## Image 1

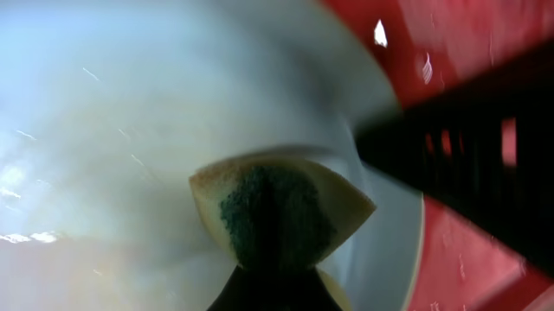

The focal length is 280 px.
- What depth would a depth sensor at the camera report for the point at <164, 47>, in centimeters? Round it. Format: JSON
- {"answer_cm": 8}
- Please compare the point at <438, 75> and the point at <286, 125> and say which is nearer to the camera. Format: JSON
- {"answer": "point at <286, 125>"}
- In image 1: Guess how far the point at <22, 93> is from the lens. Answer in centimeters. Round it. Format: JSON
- {"answer_cm": 7}
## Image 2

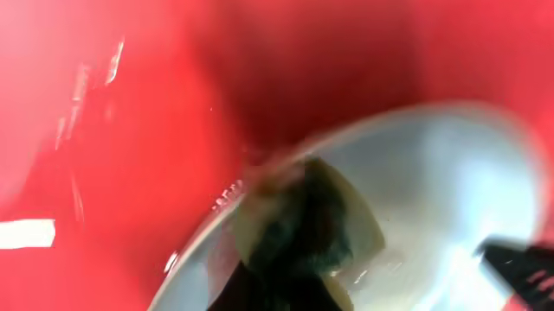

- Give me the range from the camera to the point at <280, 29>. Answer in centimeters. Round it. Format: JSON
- {"answer_cm": 8}
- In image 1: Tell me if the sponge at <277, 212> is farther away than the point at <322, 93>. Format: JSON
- {"answer": false}
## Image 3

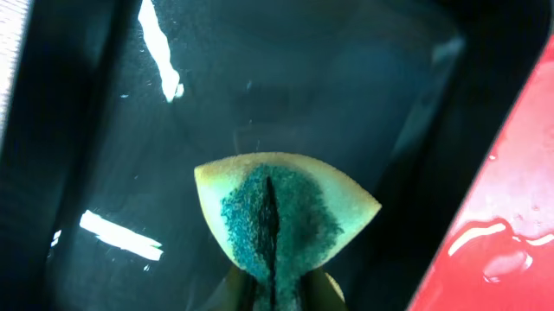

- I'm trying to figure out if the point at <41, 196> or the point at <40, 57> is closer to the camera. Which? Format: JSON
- {"answer": "point at <40, 57>"}
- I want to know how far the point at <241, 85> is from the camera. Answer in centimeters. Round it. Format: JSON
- {"answer_cm": 15}
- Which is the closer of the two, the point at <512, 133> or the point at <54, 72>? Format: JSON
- {"answer": "point at <54, 72>"}
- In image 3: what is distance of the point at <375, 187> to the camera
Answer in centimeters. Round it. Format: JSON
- {"answer_cm": 16}
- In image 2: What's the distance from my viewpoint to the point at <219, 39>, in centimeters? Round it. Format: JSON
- {"answer_cm": 7}
